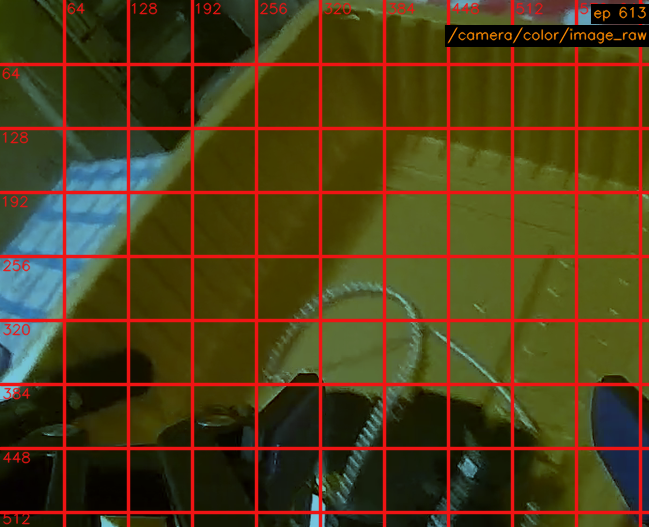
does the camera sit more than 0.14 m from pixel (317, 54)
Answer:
yes
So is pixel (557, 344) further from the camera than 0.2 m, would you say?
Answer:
yes
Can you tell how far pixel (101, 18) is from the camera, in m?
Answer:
2.042
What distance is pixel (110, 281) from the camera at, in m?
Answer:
0.276
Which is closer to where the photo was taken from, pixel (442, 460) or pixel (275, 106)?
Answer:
pixel (442, 460)
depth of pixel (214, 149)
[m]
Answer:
0.305
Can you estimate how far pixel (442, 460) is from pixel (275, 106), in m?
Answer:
0.185
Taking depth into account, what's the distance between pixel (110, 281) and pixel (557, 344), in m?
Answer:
0.181
